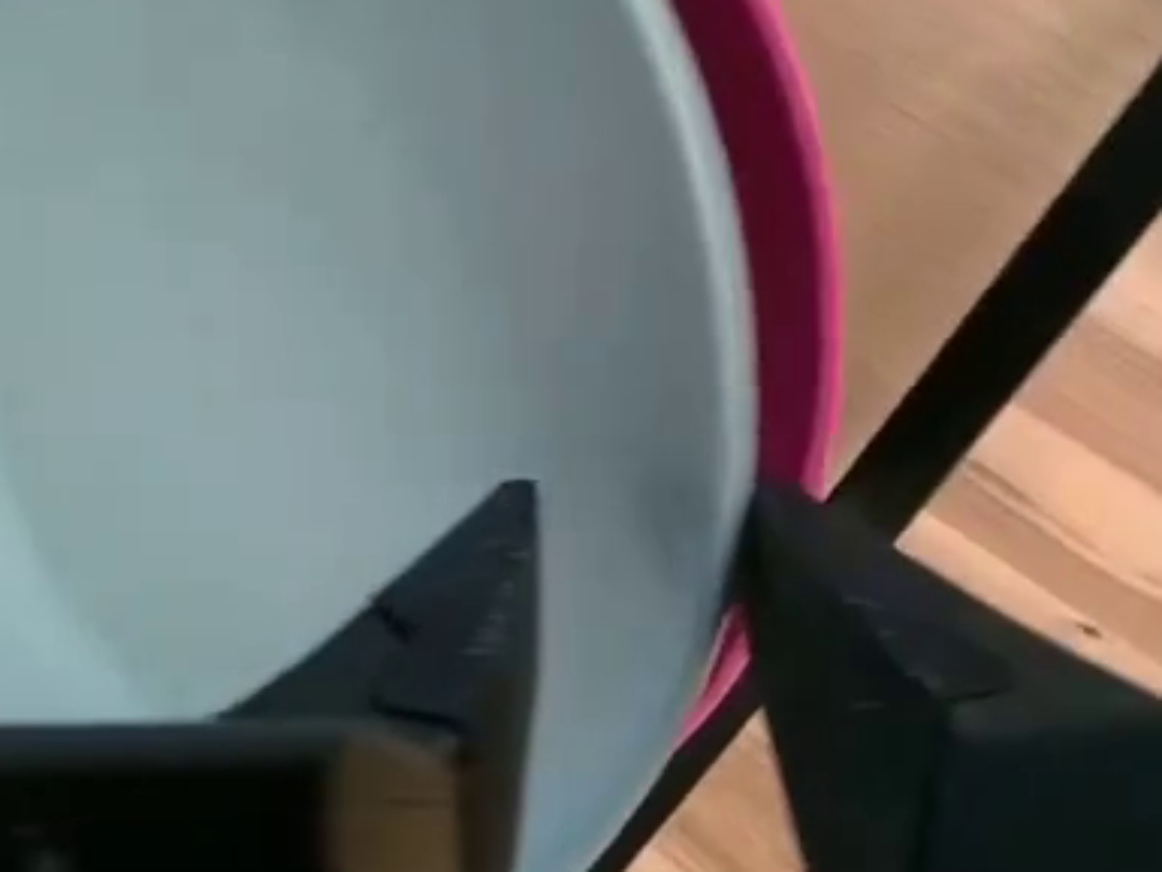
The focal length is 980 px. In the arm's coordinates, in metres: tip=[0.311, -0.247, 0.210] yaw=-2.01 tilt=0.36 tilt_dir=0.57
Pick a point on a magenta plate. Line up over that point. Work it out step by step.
Magenta plate: pixel (789, 260)
Where the gripper would land: (650, 502)
Error right in the picture: about 0.013 m
Error up in the picture: about 0.026 m
Picture right, in the arm's axes = (cos(yaw), sin(yaw)) = (cos(-2.01), sin(-2.01)) = (-0.425, -0.905)
Picture up, in the arm's axes = (-sin(yaw), cos(yaw)) = (0.905, -0.425)
Move = error right * picture right + error up * picture up = 0.013 * (-0.425, -0.905) + 0.026 * (0.905, -0.425) = (0.018, -0.023) m
Target = tip + move = (0.311, -0.247) + (0.018, -0.023) = (0.329, -0.270) m
Distance to move = sqrt(0.018^2 + (-0.023)^2) = 0.029 m
Lined up already (within 0.02 m)? 0.029 >= 0.02, so no
